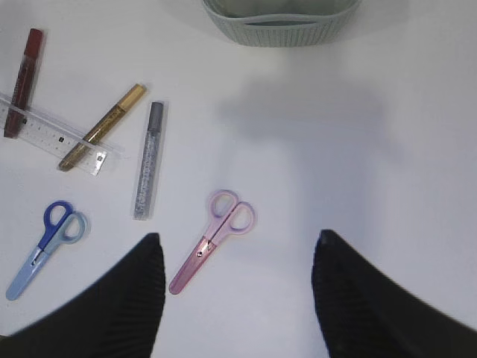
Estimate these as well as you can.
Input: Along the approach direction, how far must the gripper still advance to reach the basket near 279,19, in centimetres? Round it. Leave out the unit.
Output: 24
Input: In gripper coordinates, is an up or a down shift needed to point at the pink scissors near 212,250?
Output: down
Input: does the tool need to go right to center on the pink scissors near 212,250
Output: no
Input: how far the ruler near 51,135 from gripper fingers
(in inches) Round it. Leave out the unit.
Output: 14
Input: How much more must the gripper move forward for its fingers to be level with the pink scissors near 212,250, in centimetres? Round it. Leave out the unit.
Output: 22
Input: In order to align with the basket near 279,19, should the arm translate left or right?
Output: right
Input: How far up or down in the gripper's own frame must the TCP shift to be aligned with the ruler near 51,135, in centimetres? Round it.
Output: 7 down
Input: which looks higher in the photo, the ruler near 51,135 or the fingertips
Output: the ruler near 51,135
